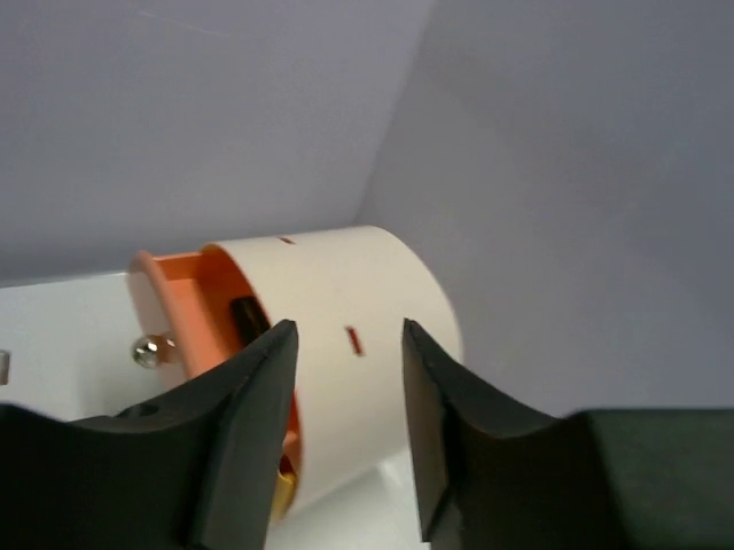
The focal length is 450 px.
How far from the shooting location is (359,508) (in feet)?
1.585

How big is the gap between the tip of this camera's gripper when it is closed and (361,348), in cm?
18.4

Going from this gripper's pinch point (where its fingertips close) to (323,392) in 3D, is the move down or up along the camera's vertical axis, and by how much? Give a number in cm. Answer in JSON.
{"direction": "down", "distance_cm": 5.9}

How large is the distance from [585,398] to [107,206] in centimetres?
63.8

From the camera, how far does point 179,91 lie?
0.535 metres

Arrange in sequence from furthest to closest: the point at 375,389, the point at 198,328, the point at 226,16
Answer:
the point at 226,16 → the point at 198,328 → the point at 375,389

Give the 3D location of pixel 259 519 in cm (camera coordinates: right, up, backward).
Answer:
(-2.3, -5.1, -9.5)

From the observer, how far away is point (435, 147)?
0.645 metres

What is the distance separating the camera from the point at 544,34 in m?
0.485

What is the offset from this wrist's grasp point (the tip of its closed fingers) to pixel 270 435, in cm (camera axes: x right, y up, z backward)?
(-1.6, -1.9, 4.7)

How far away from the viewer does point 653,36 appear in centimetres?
39.9

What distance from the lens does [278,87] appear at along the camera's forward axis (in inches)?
23.28

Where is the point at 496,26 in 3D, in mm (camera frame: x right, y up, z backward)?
(155, 307, -535)

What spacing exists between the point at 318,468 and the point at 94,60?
47.4 cm

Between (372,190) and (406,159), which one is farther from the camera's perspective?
(372,190)

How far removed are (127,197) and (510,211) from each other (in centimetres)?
49.9

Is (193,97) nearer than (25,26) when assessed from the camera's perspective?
No

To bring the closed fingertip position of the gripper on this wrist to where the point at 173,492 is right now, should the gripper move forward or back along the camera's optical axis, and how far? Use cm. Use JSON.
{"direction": "back", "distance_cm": 9.2}

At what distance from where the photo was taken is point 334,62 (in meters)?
0.604

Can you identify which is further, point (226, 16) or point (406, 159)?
point (406, 159)

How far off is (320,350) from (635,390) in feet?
1.111

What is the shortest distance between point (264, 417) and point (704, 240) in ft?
1.416

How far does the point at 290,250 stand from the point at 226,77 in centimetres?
31.1

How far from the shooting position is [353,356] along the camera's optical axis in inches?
12.78

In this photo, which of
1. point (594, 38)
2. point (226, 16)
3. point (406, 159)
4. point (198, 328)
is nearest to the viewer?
point (198, 328)

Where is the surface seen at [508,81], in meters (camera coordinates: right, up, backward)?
(0.168, 0.238, -0.529)

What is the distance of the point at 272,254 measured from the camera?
35.6 cm
